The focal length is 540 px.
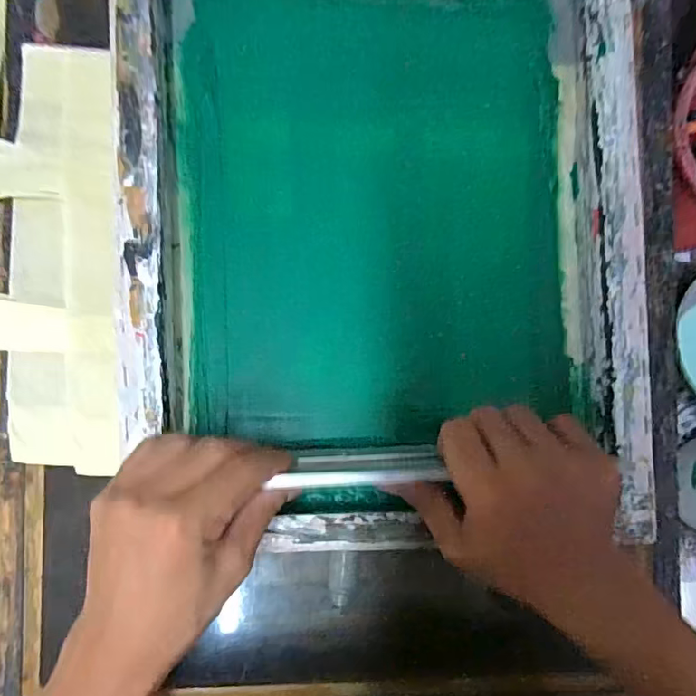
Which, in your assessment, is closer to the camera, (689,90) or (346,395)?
(346,395)

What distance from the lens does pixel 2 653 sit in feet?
1.097

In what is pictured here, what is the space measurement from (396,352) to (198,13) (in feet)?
0.941

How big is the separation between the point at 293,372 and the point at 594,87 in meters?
0.289

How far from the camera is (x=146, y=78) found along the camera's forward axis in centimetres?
38.7

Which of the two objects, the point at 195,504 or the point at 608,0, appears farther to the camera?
the point at 608,0

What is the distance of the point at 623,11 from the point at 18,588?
1.918 feet

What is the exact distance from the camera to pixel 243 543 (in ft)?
0.860

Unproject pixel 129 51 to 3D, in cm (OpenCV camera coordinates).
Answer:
(-14.1, -18.2, 38.9)

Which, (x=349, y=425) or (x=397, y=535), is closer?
(x=397, y=535)

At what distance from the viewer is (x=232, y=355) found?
15.26 inches

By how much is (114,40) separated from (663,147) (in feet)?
1.304

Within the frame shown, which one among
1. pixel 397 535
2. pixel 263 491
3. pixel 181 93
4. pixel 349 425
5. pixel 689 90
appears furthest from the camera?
pixel 689 90

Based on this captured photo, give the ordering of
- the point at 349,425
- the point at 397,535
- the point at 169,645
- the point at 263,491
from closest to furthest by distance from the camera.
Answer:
the point at 169,645 < the point at 263,491 < the point at 397,535 < the point at 349,425

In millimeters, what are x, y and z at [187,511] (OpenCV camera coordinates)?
(-73, 77, 233)

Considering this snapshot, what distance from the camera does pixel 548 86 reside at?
1.495 feet

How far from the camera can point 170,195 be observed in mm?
407

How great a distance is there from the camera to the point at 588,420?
1.290 ft

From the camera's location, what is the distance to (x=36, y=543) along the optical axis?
358mm

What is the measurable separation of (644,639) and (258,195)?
372mm

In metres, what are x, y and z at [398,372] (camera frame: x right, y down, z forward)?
(0.036, 0.024, 0.393)

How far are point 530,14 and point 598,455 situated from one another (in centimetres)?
34.6

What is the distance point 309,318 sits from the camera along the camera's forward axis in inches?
15.76
